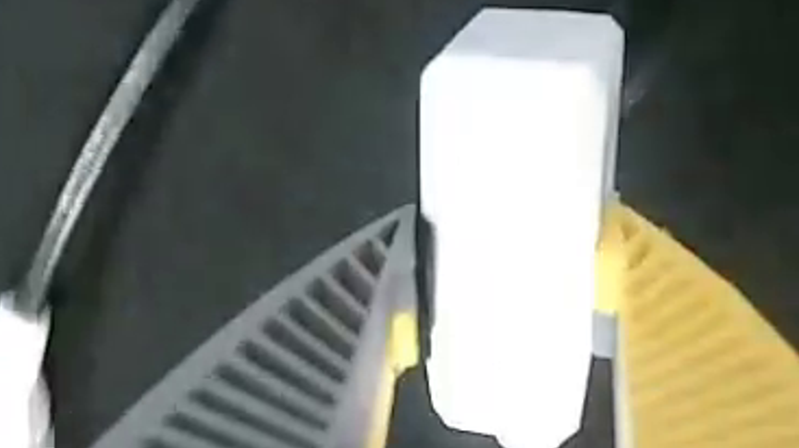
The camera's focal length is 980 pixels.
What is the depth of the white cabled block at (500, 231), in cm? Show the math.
True span ≈ 2.3 cm
Edge pixels: (428, 225), (597, 239)
Apparent span = √((597 - 428)² + (239 - 225)²) = 170 px
Distance = focal length · true span / apparent span = 980 · 2.3 / 170 = 13.3 cm
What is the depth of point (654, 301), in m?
0.118
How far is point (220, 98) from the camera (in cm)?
20.9
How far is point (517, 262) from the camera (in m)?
0.130
